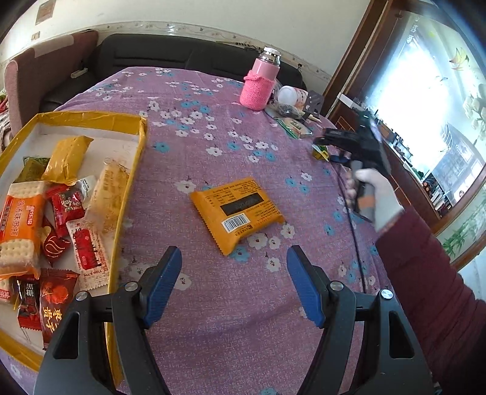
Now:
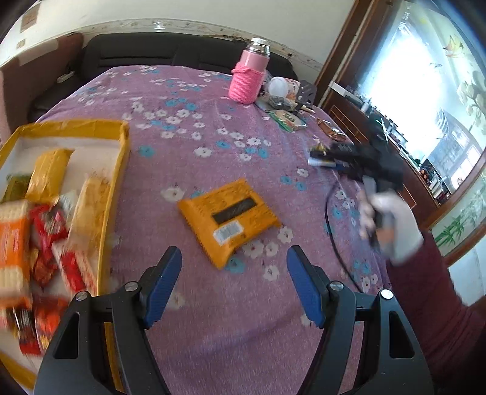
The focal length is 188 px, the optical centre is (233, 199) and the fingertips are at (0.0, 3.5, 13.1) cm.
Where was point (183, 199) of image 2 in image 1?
[195, 191]
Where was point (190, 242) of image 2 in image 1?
[200, 230]
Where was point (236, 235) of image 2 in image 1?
[242, 226]
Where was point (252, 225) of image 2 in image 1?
[258, 219]
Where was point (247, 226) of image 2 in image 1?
[253, 219]
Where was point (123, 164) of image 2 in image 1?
[140, 156]
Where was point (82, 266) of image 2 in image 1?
[95, 244]
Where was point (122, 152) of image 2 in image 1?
[141, 145]
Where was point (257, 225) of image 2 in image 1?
[262, 219]
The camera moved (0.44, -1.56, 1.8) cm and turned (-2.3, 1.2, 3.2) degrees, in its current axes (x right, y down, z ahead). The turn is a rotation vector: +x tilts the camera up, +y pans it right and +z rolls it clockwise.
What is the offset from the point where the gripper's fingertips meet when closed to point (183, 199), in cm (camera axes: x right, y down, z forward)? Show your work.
Match in image 1: (195, 191)
Lens distortion: small
Without the rotation = (195, 191) rotated by (2.3, -1.2, -3.2) degrees = (190, 186)
Shift in y = 186 - 199 = -13 px
Pixels from centre = 186 - 199 = -13 px
Depth = (focal length * move down - pixels from centre * move ahead) / shift = (188 * (-1.56) - (-13) * 1.8) / (-13) = (-293.28 - (-23.4)) / (-13) = -269.88 / (-13) = 20.8 cm
Right of the camera: about -5.7 cm
Down from the camera: about 0.0 cm
From the fingertips = (right, down, depth) - fingertips = (-5.7, 0.0, 20.8) - (0.0, 3.5, 13.1) = (-5.7, -3.5, 7.7) cm
Would closing now pinch that exact spot? no
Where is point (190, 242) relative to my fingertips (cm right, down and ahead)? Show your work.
Match in image 1: (200, 230)
Lens distortion: small
Without the rotation = (200, 230) rotated by (2.3, -1.2, -3.2) degrees = (198, 224)
Shift in y = 224 - 242 = -18 px
Pixels from centre = 224 - 199 = 25 px
Depth = (focal length * move down - pixels from centre * move ahead) / shift = (188 * (-1.56) - 25 * 1.8) / (-18) = (-293.28 - 45) / (-18) = -338.28 / (-18) = 18.8 cm
Right of the camera: about -4.5 cm
Down from the camera: about 4.5 cm
From the fingertips = (right, down, depth) - fingertips = (-4.5, 4.5, 18.8) - (0.0, 3.5, 13.1) = (-4.5, 1.0, 5.7) cm
Would closing now pinch that exact spot? no
